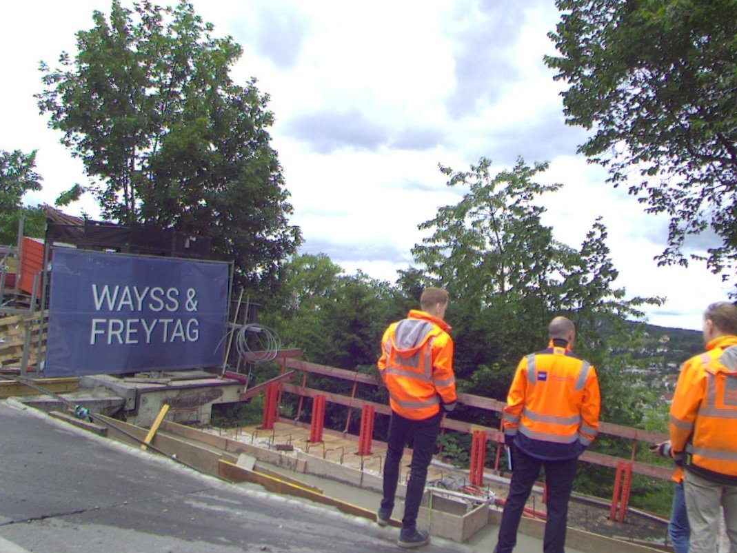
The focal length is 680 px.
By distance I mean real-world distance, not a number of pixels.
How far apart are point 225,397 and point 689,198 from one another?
8.53 metres

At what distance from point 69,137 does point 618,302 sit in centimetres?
1426

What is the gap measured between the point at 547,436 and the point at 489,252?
12.4 m

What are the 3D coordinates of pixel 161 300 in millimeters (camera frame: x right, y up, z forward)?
(-3333, -388, 10900)

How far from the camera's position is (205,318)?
38.3 feet

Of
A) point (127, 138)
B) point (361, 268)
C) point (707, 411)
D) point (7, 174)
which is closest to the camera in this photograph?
point (707, 411)

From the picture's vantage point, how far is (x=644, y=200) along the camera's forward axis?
38.0ft

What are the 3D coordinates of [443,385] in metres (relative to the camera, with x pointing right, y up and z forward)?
(0.52, -0.73, 4.72)

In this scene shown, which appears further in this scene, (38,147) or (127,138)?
(38,147)

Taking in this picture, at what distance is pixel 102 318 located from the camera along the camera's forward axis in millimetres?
10097

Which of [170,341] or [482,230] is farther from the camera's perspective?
[482,230]

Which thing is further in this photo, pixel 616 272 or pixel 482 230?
pixel 482 230

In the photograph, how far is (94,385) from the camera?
10.2 m

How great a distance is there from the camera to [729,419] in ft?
13.0

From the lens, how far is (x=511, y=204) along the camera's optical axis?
1441 cm

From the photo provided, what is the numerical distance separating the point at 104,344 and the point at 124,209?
791cm

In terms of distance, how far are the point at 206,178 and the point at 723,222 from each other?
10763 millimetres

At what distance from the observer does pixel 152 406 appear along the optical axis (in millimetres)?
10109

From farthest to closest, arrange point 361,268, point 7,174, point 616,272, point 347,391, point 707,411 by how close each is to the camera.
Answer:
1. point 361,268
2. point 7,174
3. point 347,391
4. point 616,272
5. point 707,411

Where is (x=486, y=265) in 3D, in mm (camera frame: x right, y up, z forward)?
(2420, 206, 14092)

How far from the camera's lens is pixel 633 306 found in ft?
50.6

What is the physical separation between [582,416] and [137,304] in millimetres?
7917

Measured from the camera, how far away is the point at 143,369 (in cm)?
1075
